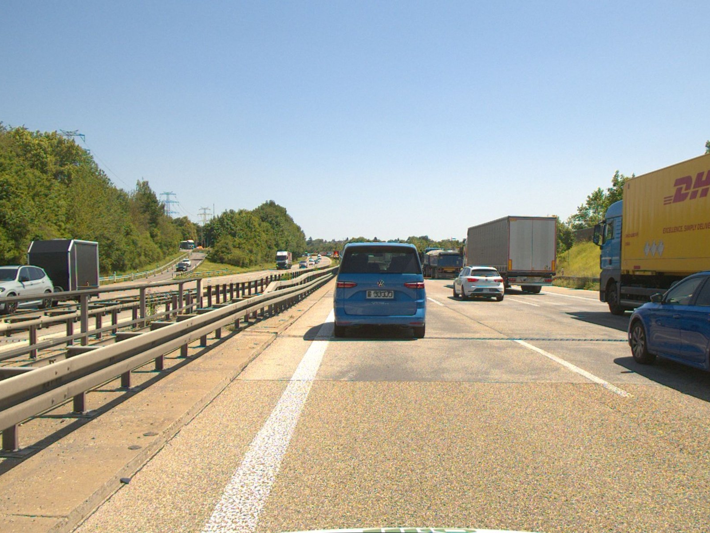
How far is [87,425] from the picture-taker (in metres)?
6.13

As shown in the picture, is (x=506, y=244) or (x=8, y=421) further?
(x=506, y=244)

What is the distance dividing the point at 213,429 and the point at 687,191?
14.8m

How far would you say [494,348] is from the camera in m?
12.4

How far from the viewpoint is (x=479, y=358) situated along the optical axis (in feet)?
36.4

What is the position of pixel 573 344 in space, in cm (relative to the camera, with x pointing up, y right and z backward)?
(-139, 410, -1328)

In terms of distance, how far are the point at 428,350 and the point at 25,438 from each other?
24.8ft

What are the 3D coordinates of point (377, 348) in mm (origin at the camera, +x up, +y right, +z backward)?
(-1342, 383, -12342)

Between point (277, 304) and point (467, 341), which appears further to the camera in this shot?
point (277, 304)

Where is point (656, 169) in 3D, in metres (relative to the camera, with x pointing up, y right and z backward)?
(2.52, 8.23, -19.29)

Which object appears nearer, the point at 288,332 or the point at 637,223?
the point at 288,332

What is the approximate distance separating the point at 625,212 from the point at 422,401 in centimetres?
1588

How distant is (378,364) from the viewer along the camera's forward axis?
1053 cm

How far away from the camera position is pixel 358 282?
45.2ft

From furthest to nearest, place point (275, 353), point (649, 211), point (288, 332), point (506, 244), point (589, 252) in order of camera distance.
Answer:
point (589, 252) → point (506, 244) → point (649, 211) → point (288, 332) → point (275, 353)

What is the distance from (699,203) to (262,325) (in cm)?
1058

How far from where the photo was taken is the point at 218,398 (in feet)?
26.1

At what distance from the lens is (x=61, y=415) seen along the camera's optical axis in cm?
649

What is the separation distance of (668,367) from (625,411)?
3.33 m

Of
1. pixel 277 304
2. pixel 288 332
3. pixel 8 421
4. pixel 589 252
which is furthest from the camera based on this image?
pixel 589 252

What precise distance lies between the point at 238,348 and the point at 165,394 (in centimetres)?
403

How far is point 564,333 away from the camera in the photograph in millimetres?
15306

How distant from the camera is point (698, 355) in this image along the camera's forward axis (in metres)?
9.26
